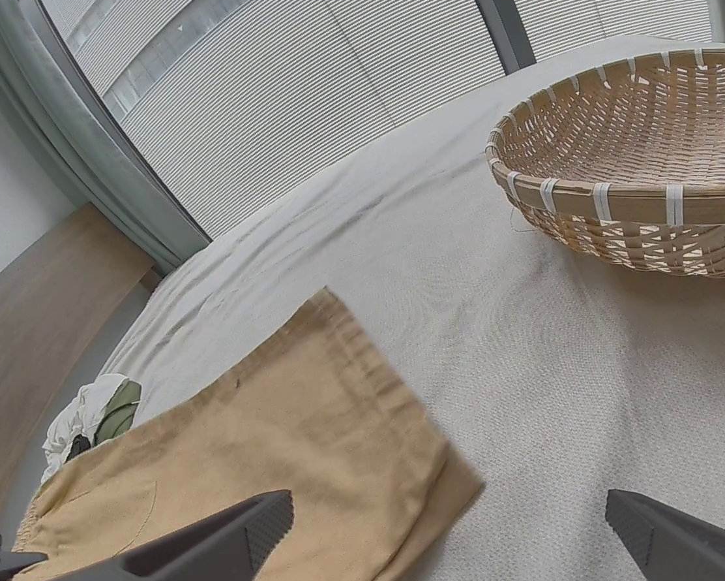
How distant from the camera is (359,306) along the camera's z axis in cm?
32.8

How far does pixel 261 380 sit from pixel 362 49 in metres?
1.146

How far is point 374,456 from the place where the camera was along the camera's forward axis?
0.187 meters

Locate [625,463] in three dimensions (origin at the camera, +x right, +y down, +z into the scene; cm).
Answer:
(10.6, 7.1, 10.1)

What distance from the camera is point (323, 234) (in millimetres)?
541

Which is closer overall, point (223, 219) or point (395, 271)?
point (395, 271)

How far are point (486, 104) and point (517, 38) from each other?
0.444 meters

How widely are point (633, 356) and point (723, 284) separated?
0.242ft

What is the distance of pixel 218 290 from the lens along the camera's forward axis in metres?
0.685

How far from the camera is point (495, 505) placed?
0.124 meters

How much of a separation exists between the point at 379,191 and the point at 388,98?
76.1 cm

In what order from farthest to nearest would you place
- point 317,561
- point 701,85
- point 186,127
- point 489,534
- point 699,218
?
1. point 186,127
2. point 701,85
3. point 317,561
4. point 489,534
5. point 699,218

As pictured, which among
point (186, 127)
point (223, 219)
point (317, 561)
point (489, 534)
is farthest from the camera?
point (223, 219)

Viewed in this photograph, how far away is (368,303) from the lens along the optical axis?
323 millimetres

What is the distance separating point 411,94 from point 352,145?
0.276m

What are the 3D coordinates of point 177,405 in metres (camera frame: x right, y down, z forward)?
(-0.259, 0.147, 0.433)

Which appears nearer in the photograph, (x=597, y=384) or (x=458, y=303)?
(x=597, y=384)

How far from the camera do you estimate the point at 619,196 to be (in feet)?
0.369

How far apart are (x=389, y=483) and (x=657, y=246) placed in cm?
18.1

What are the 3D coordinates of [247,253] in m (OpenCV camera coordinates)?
(-0.266, -0.086, 0.790)

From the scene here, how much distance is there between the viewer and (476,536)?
0.119m

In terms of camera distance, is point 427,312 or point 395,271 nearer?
point 427,312

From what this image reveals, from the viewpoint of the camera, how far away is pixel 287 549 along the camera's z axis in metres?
0.175
